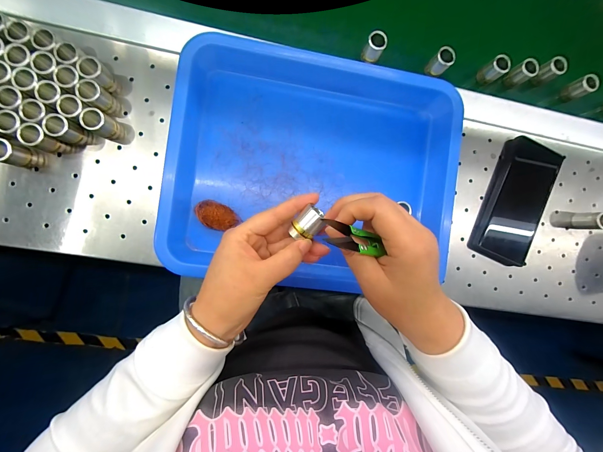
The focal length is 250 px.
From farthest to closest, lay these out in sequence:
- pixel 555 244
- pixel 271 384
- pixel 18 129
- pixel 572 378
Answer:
pixel 572 378
pixel 555 244
pixel 18 129
pixel 271 384

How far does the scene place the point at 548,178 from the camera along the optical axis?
1.103 ft

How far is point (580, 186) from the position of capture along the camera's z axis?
1.194ft

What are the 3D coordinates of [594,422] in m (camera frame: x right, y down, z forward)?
(1.394, 0.938, 1.212)

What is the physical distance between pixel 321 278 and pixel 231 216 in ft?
0.41

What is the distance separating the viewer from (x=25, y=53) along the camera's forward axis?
0.828ft

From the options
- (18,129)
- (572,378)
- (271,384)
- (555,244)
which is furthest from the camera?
(572,378)

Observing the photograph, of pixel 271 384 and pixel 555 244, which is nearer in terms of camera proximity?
pixel 271 384

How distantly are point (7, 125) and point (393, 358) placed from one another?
44.2cm

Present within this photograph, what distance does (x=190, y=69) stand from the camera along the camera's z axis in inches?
10.63

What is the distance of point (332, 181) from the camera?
1.031ft

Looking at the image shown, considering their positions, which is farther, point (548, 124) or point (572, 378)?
point (572, 378)

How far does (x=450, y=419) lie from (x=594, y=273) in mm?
356

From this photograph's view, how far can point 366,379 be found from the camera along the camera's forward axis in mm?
227

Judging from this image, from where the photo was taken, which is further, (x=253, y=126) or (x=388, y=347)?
(x=253, y=126)

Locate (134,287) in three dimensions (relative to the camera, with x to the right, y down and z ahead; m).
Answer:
(-0.611, 0.227, 0.932)

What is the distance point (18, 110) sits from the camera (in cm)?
25.0

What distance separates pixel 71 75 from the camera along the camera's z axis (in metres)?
0.26

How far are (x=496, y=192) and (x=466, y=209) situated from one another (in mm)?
47

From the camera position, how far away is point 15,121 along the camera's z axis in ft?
0.82

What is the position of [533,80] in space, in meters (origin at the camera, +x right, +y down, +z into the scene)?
(0.328, -0.205, 0.360)

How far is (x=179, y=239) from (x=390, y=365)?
0.25 meters

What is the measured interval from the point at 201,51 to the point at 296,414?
35.2 cm
